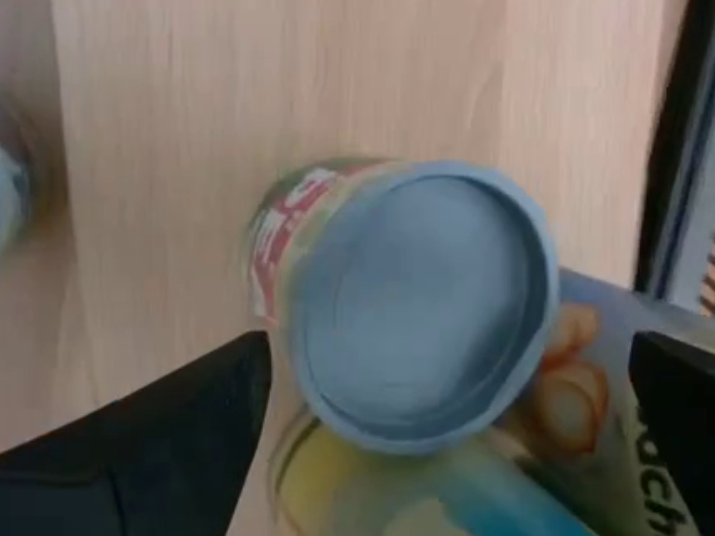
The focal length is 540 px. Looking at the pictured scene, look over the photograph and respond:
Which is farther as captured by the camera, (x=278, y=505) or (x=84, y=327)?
(x=278, y=505)

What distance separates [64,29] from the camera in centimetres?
13.1

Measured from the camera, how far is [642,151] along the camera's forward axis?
209 mm

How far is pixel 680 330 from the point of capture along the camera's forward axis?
0.137m

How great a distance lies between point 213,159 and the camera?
149 mm

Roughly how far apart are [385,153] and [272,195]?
0.039 metres

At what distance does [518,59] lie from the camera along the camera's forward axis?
17.8cm

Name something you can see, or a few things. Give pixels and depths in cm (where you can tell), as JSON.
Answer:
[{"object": "grey-topped can", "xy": [421, 304]}, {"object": "yellow-labelled can", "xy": [612, 439], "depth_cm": 13.4}]

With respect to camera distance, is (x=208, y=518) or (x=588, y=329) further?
(x=588, y=329)

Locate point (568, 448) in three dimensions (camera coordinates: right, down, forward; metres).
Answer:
(0.060, 0.051, 0.148)

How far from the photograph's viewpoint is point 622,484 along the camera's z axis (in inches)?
5.19

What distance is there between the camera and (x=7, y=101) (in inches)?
6.65

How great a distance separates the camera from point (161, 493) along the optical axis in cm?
7.0

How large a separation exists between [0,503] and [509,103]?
173mm

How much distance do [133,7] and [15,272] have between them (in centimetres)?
9.4

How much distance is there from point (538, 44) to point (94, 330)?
0.163 metres

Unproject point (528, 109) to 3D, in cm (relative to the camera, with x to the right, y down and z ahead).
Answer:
(6.0, -5.5, 18.4)

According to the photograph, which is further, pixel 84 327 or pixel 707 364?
pixel 84 327
